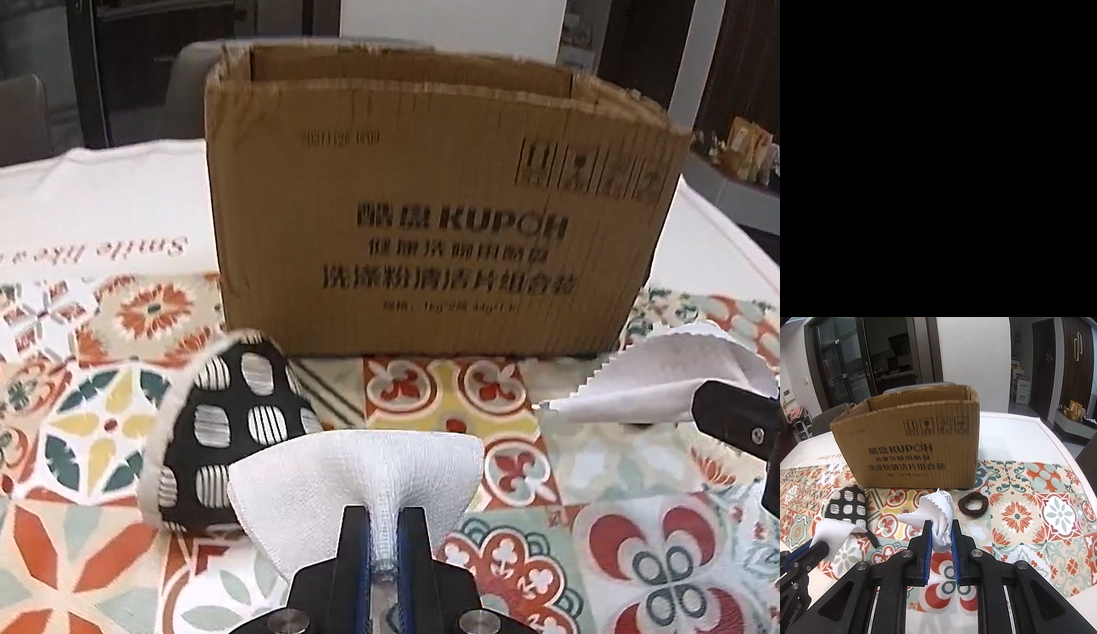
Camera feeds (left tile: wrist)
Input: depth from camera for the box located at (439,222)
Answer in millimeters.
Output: It's roughly 240 millimeters from the lens.
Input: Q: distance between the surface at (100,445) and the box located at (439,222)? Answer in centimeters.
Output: About 20.2 centimeters apart.
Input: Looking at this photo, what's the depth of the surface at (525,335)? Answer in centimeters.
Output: Somewhere near 29.0 centimeters.
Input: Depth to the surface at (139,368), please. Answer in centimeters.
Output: Somewhere near 27.7 centimeters.
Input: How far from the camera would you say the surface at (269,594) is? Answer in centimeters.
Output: Looks like 18.2 centimeters.
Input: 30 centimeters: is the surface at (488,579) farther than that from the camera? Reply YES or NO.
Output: NO
